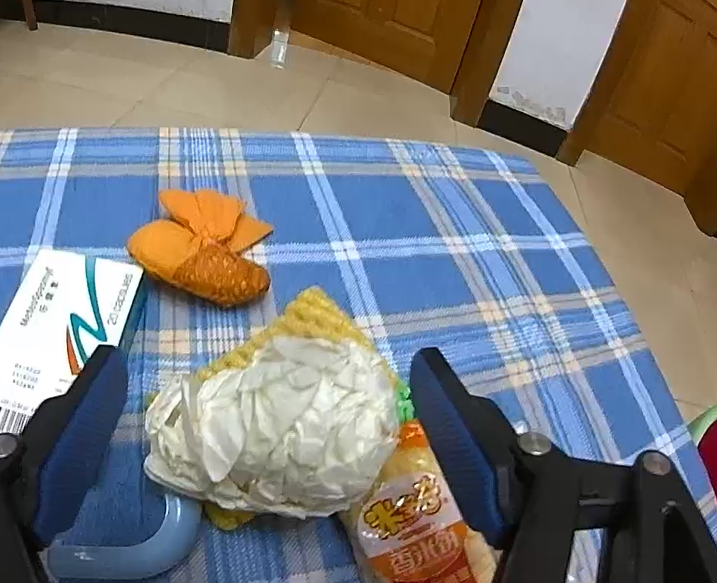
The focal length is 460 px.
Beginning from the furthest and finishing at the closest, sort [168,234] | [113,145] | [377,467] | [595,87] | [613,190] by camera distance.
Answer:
[613,190], [595,87], [113,145], [168,234], [377,467]

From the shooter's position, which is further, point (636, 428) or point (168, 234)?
point (636, 428)

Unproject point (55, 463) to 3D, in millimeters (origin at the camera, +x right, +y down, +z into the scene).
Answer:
(-52, 33, 65)

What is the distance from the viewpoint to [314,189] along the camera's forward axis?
10.24 inches

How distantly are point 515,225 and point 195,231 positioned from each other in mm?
202

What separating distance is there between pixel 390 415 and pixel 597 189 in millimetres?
1799

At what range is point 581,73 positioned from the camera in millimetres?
1380

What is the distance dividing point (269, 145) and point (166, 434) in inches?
8.37

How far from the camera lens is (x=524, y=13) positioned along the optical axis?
126.3 cm

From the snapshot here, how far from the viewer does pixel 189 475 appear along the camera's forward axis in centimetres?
10.9

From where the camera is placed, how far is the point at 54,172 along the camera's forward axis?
0.700ft

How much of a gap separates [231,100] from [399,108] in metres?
0.599

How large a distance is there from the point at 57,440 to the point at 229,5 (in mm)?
1758

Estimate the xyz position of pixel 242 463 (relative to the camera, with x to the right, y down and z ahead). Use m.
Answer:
(-0.026, 0.042, 0.102)

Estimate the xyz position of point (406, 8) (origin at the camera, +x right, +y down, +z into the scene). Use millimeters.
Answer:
(237, -1097, 1566)

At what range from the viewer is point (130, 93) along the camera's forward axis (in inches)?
49.01

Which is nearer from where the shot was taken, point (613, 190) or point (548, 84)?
point (548, 84)

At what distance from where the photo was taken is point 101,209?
0.680 ft

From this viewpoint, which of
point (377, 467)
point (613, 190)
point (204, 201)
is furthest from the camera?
point (613, 190)

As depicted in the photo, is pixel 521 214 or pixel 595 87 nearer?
pixel 521 214

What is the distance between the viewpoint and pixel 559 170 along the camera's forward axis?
5.219ft

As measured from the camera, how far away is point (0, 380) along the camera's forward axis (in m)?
0.122

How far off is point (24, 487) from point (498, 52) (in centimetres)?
167.1
